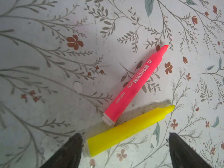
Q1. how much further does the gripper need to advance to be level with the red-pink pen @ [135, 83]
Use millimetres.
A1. Still 44 mm.

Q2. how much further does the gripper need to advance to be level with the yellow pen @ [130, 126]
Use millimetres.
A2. Still 22 mm.

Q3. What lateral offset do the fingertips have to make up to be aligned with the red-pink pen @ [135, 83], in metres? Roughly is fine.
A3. Probably 0.01 m right.

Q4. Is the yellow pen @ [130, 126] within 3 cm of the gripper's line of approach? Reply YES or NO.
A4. YES.

